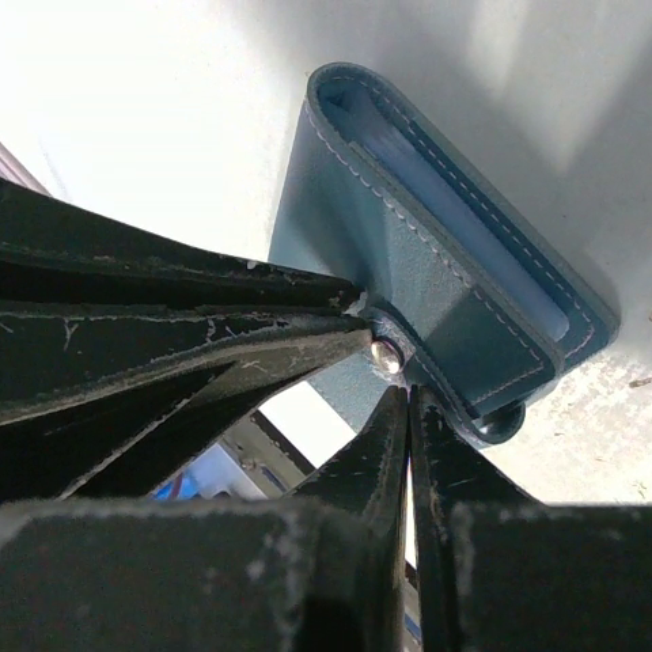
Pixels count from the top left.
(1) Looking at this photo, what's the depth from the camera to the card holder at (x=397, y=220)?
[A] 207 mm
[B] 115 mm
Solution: B
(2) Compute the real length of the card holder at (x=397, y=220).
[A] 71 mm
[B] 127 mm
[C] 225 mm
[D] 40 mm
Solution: A
